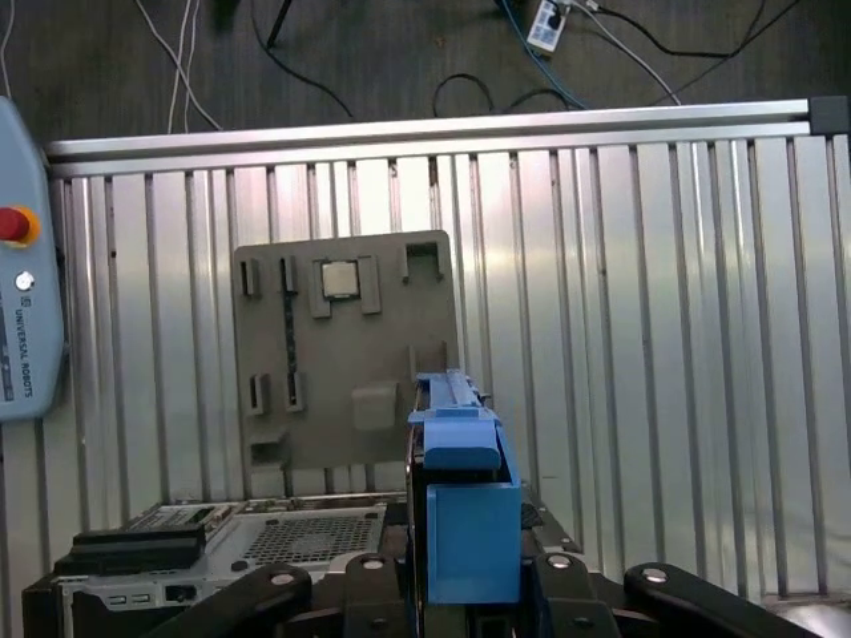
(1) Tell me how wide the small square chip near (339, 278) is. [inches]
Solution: Looks like 1.3 inches.
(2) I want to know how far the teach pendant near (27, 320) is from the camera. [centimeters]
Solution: About 47.3 centimeters from the camera.
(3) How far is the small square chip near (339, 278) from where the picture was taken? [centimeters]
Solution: 49.8 centimeters or so.
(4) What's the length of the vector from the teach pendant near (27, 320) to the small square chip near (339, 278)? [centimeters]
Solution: About 28.4 centimeters, straight-line.
